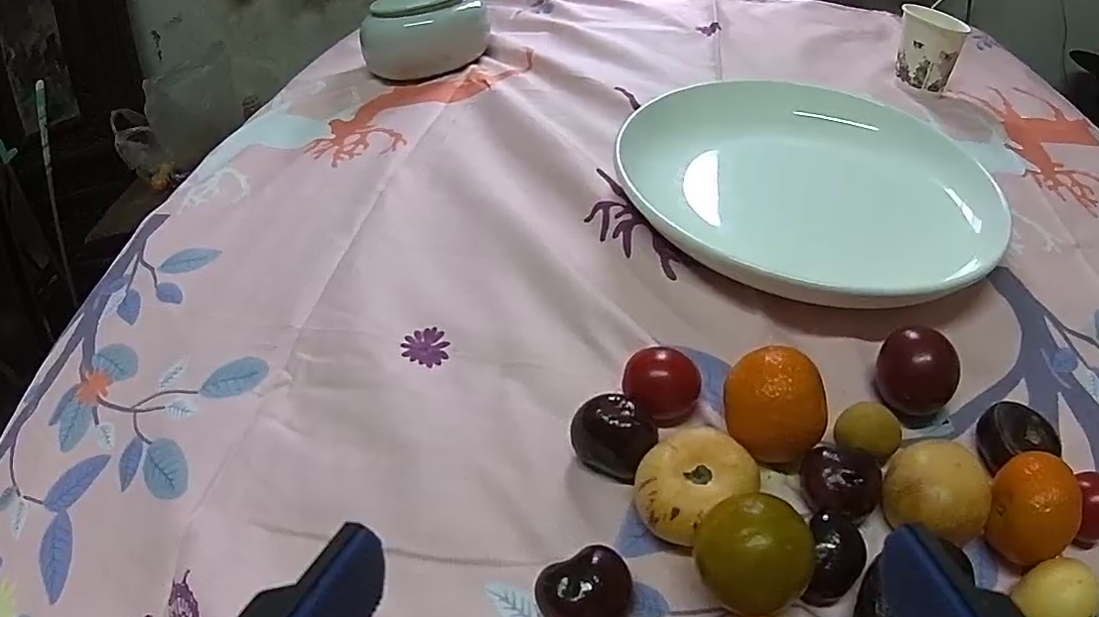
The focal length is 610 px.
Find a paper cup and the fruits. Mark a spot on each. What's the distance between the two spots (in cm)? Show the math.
Paper cup: at (932, 51), depth ≈ 48.0 cm
Fruits: at (787, 516), depth ≈ 18.0 cm
Difference in the image plane ≈ 41.6 cm
Depth difference = 48.0 - 18.0 = 30.0 cm
Total distance = sqrt(difference in the image plane^2 + depth difference^2) = sqrt(41.6^2 + 30.0^2) = 51.3 cm
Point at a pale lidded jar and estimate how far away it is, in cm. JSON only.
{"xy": [425, 27], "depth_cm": 50.8}
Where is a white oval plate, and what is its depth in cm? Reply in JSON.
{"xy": [814, 187], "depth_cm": 38.2}
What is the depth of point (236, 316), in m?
0.305
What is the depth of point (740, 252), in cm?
33.4
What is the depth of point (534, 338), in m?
0.297
